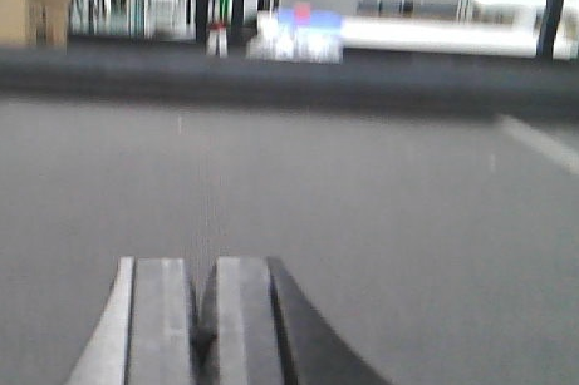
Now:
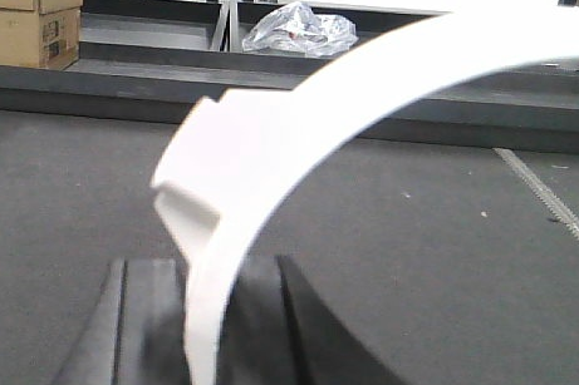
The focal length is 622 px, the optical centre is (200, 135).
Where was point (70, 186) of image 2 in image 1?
[55, 142]
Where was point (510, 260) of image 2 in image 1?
[526, 194]
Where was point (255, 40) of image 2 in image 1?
hidden
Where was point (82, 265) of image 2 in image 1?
[66, 196]
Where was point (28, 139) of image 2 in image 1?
[11, 111]
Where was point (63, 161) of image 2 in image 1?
[48, 125]
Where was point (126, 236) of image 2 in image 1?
[114, 176]
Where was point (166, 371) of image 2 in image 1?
moved
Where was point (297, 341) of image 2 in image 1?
on the gripper
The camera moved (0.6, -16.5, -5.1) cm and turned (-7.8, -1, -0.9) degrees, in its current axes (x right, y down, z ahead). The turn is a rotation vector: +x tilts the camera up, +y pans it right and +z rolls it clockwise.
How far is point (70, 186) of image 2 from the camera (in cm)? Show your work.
Match in image 1: (55, 142)
Lens distortion: small
With the camera's turn undone = (55, 142) rotated by (7.8, 1, 0.9) degrees = (66, 55)
Shift in y = 55 - 186 = -131 px
Pixels from centre = 55 - 135 = -80 px
Depth = (focal length * move down - pixels from centre * move ahead) / shift = (622 * (-16.5) - (-80) * (-5.1)) / (-131) = (-10263 - 408) / (-131) = -10671 / (-131) = 81.5 cm
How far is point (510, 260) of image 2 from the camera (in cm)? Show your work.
Match in image 1: (526, 194)
Lens distortion: small
With the camera's turn undone = (526, 194) rotated by (7.8, 1, 0.9) degrees = (538, 115)
Shift in y = 115 - 260 = -145 px
Pixels from centre = 115 - 135 = -20 px
Depth = (focal length * move down - pixels from centre * move ahead) / shift = (622 * (-16.5) - (-20) * (-5.1)) / (-145) = (-10263 - 102) / (-145) = -10365 / (-145) = 71.5 cm
